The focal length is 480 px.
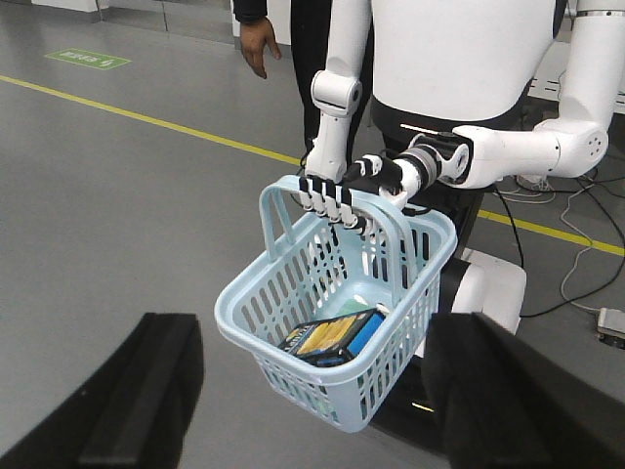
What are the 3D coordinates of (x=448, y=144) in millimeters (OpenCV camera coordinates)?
(194, -107, 682)

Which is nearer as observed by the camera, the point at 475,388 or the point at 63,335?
the point at 475,388

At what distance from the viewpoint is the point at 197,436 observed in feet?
4.12

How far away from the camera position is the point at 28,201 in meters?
2.19

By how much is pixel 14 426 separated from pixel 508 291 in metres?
1.34

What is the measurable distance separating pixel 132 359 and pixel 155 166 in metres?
2.50

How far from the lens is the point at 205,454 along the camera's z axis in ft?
3.98

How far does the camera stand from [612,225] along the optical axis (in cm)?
202.0

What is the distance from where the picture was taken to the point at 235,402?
1333 mm

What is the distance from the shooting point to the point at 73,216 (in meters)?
2.09

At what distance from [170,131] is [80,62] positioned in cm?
173.0

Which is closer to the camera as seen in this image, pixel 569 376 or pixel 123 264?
pixel 569 376

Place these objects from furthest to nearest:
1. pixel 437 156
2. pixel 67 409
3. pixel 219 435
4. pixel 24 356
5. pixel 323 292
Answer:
pixel 24 356
pixel 219 435
pixel 323 292
pixel 437 156
pixel 67 409

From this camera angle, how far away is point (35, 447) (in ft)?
0.24

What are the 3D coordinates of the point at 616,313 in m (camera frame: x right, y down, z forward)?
(0.957, 0.294, 1.521)

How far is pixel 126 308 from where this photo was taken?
64.10 inches

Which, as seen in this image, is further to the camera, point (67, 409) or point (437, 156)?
point (437, 156)

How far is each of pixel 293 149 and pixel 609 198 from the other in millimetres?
1532

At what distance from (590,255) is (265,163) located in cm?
150.2

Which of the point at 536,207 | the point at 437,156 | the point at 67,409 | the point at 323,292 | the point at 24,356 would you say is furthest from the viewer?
the point at 536,207

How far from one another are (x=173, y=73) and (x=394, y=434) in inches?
126.70

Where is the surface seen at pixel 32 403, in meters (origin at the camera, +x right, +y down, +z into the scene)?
(-0.764, 0.504, 1.329)

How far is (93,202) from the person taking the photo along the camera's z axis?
218.9 centimetres
